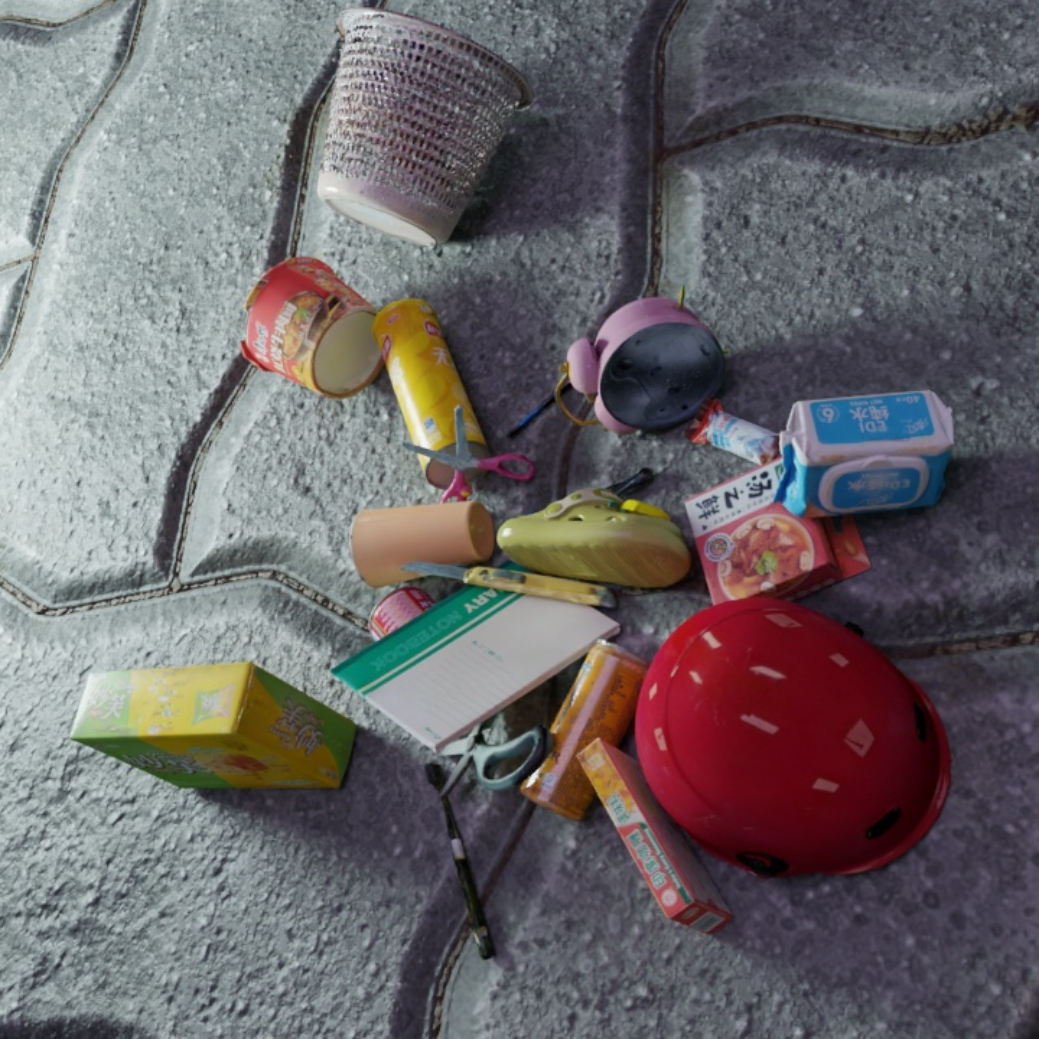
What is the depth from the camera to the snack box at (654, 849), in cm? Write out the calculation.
Edges: (594, 740), (708, 934)
Actual span parallel to the image plane: about 17.5 cm
Span in pixels = sqrt((708 - 594)^2 + (934 - 740)^2) = 225 px
Focal length: about 1320 px
Depth = focal length * actual span / span in pixels = 1320 * 17.5 / 225 = 102.7 cm
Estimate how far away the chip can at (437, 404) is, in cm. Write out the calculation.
Edges: (379, 310), (448, 486)
Actual span parallel to the image plane: about 19.3 cm
Span in pixels = sqrt((448 - 379)^2 + (486 - 310)^2) = 189 px
Depth = focal length * actual span / span in pixels = 1320 * 19.3 / 189 = 134.8 cm
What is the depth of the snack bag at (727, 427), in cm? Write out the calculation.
Edges: (696, 416), (775, 459)
Actual span parallel to the image plane: about 8.0 cm
Span in pixels = sqrt((775 - 696)^2 + (459 - 416)^2) = 90 px
Depth = focal length * actual span / span in pixels = 1320 * 8.0 / 90 = 117.3 cm
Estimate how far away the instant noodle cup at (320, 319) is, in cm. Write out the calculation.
Edges: (242, 351), (381, 351)
Actual span parallel to the image plane: about 15.1 cm
Span in pixels = 381 - 242 = 139 px
Depth = focal length * actual span / span in pixels = 1320 * 15.1 / 139 = 143.4 cm
